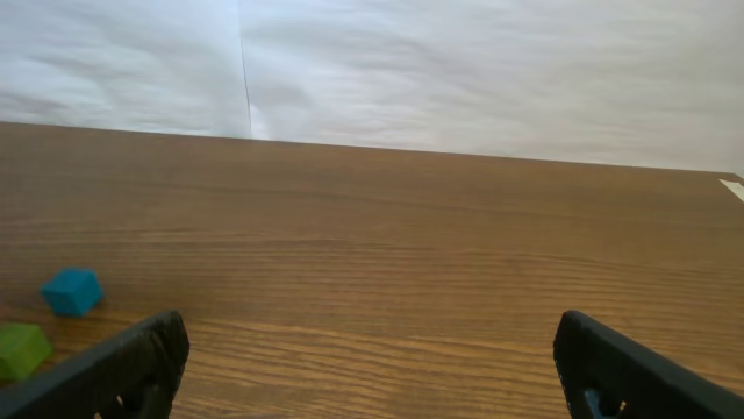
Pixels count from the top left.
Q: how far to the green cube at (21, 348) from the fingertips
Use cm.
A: 28.8
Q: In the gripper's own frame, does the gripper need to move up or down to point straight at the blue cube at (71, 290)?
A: down
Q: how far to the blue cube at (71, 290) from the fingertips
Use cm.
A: 31.6
